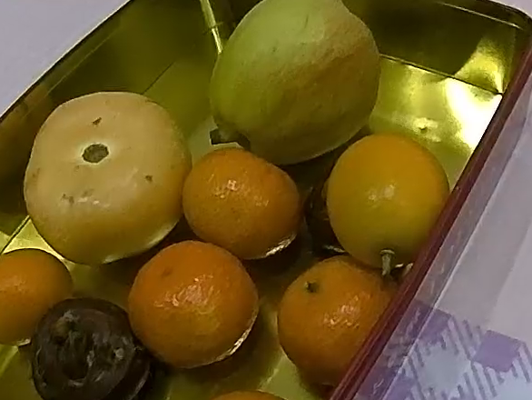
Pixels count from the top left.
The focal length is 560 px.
The yellow fruit near <22, 283> is at a depth of 7.0 in.
For the orange near <193, 299>, the width is 1.6 in.
From the viewpoint of this photo, the orange near <193, 299> is 6.4 in away.
